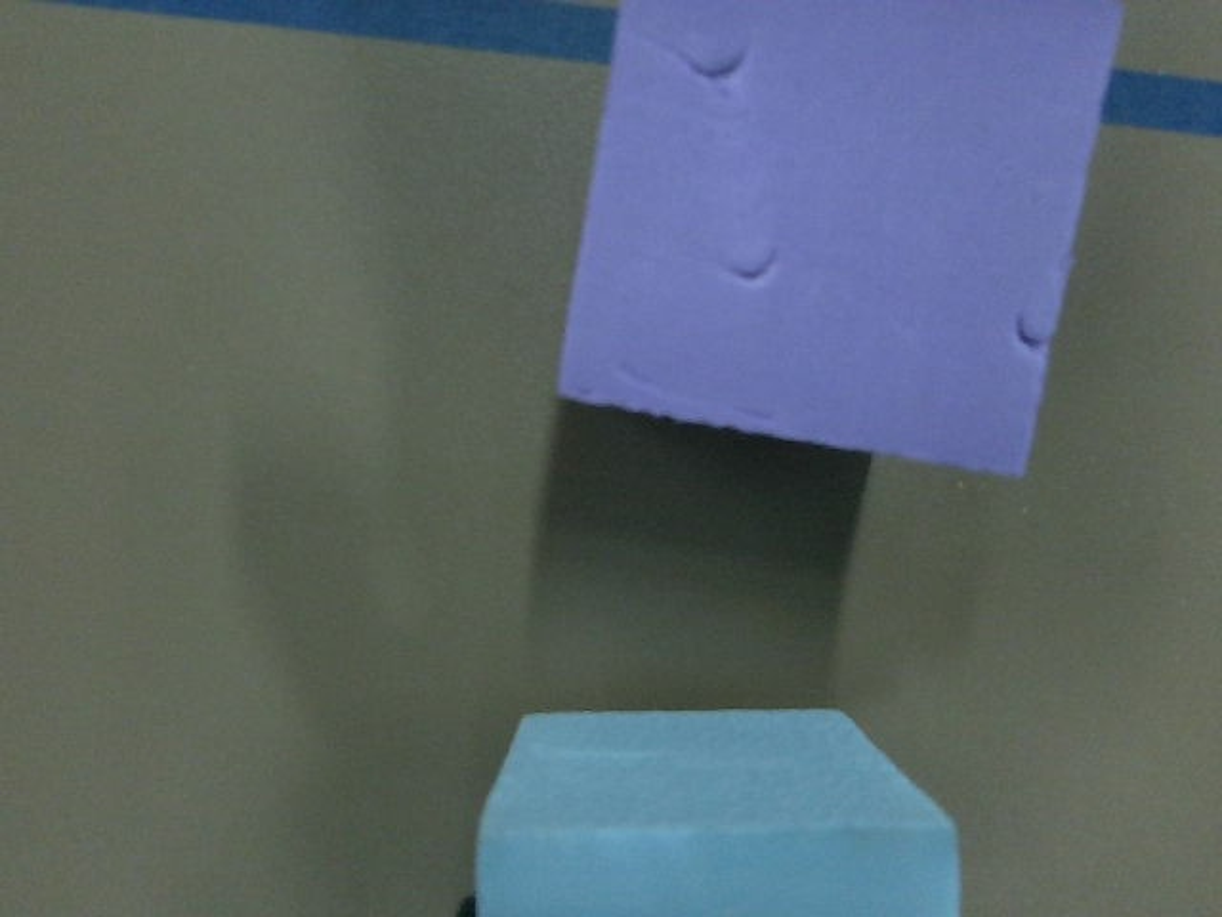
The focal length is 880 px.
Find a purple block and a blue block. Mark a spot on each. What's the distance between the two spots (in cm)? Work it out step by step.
Purple block: pixel (842, 230), depth ≈ 10.9 cm
Blue block: pixel (716, 812), depth ≈ 10.7 cm
Offset in the image plane ≈ 7.3 cm
Depth offset = 10.9 - 10.7 = 0.2 cm
Straight-line distance = sqrt(offset in the image plane^2 + depth offset^2) = sqrt(7.3^2 + 0.2^2) = 7.3 cm
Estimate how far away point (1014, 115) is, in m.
0.108
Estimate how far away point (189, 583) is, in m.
0.173
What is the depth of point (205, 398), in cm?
16.9
